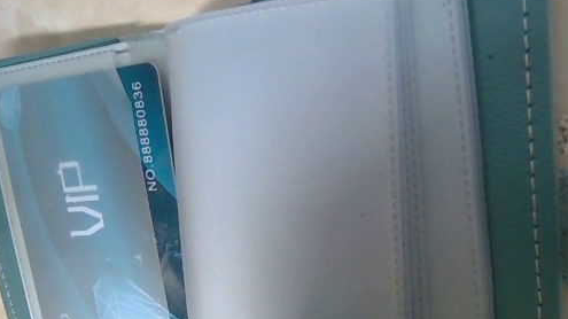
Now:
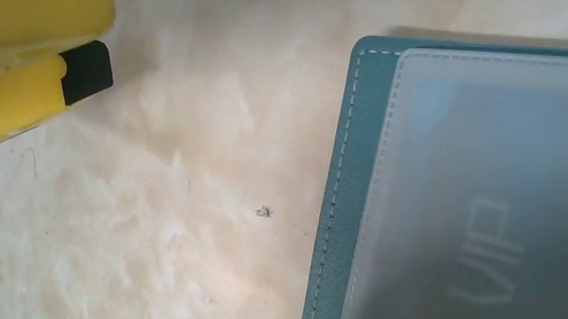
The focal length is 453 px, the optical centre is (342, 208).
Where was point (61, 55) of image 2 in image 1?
out of view
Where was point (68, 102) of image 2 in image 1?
out of view
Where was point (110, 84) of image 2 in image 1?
out of view
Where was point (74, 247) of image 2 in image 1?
out of view
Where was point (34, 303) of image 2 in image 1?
out of view
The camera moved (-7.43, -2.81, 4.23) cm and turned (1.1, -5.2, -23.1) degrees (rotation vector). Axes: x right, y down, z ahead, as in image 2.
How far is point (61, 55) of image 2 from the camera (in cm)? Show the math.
Match in image 1: out of view, so can't triangulate
Estimated depth ≈ 13.7 cm
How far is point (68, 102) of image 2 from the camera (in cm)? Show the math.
Match in image 1: out of view, so can't triangulate
Estimated depth ≈ 14.2 cm
